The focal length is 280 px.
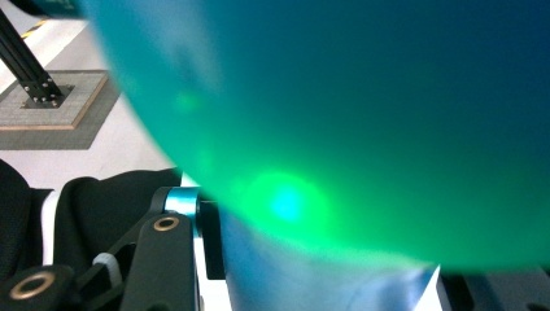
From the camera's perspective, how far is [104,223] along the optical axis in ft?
1.025

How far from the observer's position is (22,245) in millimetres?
273

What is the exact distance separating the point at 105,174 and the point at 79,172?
9.6cm

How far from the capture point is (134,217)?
323mm

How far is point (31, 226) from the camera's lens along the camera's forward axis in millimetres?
295

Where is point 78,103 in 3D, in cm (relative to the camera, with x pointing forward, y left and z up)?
(126.4, 88.6, 23.5)

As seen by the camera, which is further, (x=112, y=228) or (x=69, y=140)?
(x=69, y=140)

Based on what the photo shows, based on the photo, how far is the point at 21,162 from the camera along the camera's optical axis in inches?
41.72

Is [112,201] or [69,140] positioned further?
[69,140]

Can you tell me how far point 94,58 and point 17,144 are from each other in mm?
684

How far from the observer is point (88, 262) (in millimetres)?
281

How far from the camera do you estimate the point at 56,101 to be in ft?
4.097

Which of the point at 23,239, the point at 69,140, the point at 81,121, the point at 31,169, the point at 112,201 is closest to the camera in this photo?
the point at 23,239

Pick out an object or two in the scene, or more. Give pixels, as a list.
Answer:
- ball (362, 117)

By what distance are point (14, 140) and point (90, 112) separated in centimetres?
28.9

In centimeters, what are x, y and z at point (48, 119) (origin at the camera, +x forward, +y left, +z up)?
(118.1, 95.4, 14.8)

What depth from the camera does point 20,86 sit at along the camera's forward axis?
133.9cm

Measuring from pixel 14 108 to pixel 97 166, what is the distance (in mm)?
574
